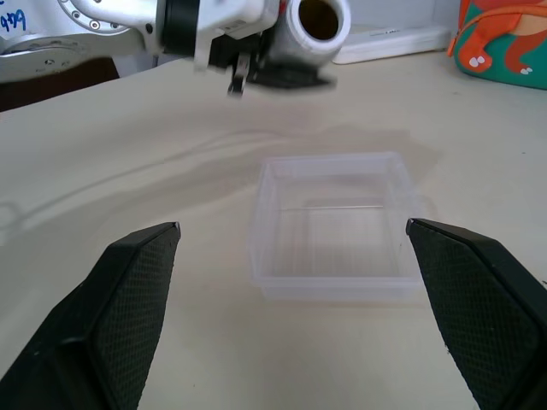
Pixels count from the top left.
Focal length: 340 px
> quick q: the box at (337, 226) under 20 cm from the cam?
Nope
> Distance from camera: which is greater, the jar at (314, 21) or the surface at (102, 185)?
surface at (102, 185)
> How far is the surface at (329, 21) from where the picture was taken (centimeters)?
22.6
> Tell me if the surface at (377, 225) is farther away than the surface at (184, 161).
Nope
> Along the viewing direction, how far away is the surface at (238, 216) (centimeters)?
29.3
